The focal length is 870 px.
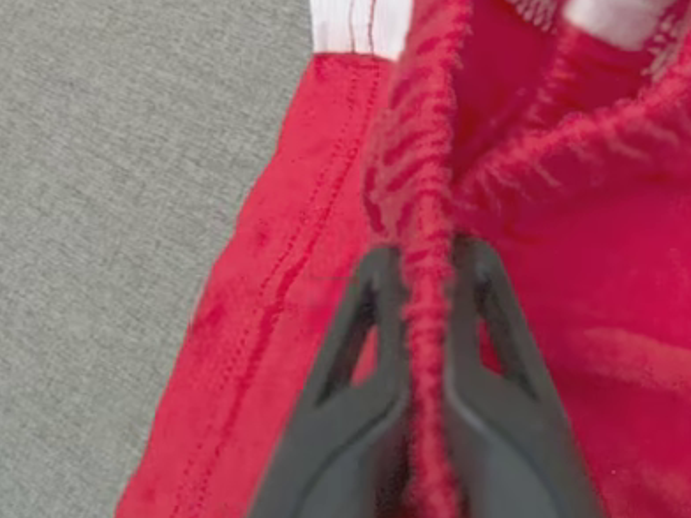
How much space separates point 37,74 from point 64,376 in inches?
3.69

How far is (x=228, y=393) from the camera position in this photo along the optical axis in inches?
7.79

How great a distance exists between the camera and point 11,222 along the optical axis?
26.4 cm

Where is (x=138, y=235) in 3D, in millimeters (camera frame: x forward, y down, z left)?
(242, -7, 56)

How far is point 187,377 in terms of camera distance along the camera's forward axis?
0.21m

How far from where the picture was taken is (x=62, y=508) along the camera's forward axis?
0.24 meters

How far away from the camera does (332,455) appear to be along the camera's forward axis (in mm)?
75

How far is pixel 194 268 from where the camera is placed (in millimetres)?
232

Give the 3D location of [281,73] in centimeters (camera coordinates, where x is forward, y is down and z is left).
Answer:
(23.4, -5.0, 1.8)

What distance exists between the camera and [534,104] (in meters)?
0.12

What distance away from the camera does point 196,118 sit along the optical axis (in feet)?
0.79

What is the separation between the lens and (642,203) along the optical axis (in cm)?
13.4

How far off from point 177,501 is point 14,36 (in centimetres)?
16.4

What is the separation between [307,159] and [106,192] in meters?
0.07

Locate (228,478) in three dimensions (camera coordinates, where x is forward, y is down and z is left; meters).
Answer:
(0.192, 0.045, 0.024)
